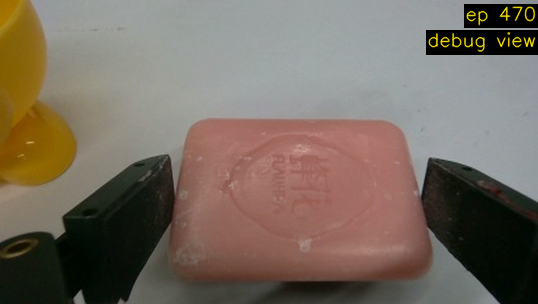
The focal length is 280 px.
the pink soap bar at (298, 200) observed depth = 76mm
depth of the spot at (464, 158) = 124mm
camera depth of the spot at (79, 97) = 132mm
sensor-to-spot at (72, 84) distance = 136mm
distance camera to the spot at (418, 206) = 77mm
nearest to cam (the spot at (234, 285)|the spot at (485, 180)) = the spot at (485, 180)
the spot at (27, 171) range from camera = 106mm
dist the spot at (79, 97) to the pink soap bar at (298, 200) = 122mm
